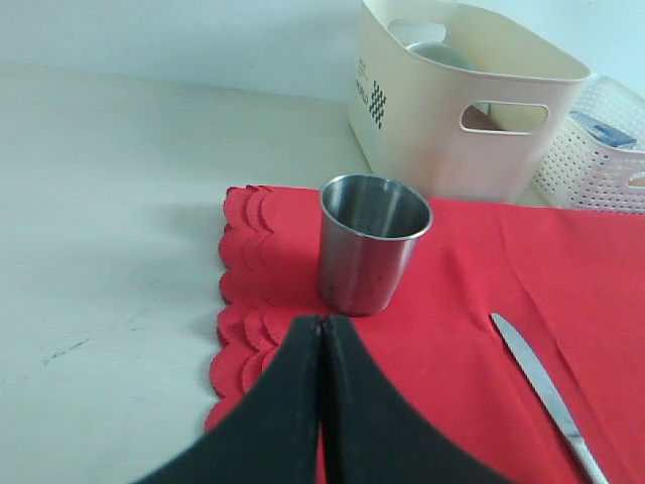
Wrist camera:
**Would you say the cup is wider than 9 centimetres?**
No.

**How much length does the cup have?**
I'd say 10 centimetres.

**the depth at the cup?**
30 centimetres.

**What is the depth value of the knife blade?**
33 centimetres, roughly.

